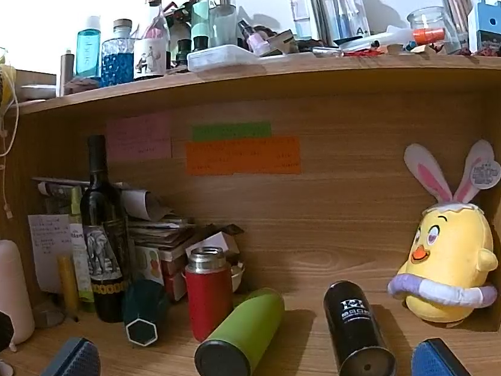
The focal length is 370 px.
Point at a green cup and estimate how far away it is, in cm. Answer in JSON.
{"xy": [242, 340], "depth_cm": 39.6}
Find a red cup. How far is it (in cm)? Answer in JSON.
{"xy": [208, 292], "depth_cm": 48.0}
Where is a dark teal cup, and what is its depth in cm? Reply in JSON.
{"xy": [146, 313], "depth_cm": 49.0}
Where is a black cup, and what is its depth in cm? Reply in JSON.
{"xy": [359, 339], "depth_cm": 37.6}
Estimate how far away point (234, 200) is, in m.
0.678
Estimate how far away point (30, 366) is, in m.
0.424
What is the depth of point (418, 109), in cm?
55.3
